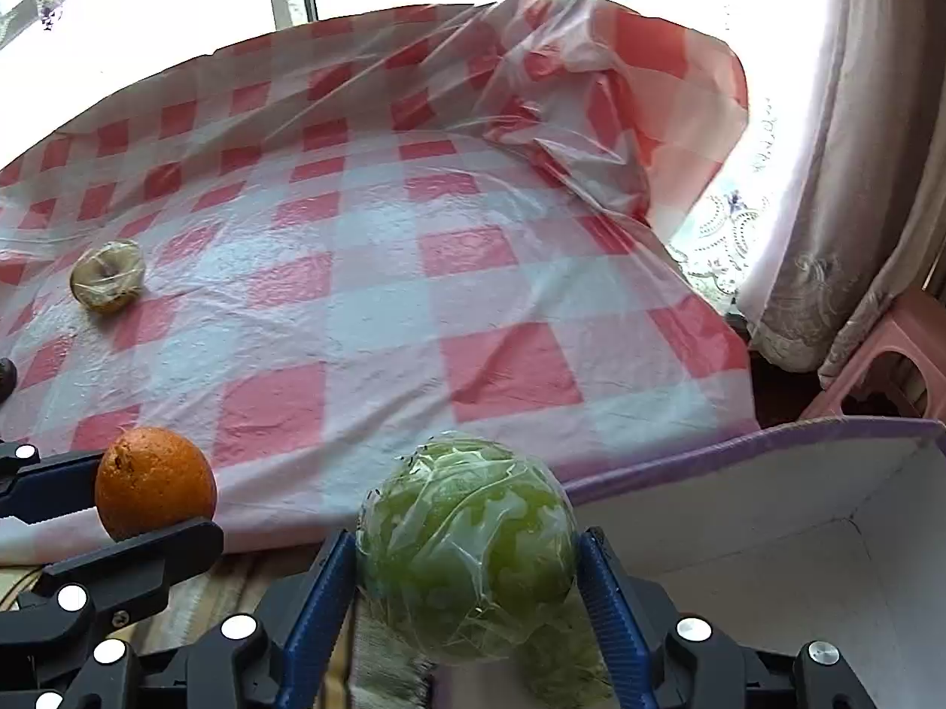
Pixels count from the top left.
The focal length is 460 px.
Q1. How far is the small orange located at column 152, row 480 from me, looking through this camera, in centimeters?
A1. I'd say 9.8 cm.

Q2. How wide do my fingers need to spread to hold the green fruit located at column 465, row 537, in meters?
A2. It measures about 0.052 m.

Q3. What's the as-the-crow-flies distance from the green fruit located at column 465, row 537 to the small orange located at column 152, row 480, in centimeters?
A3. It's about 8.0 cm.

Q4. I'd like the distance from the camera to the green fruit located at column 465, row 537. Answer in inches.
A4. I'd say 3.7 in.

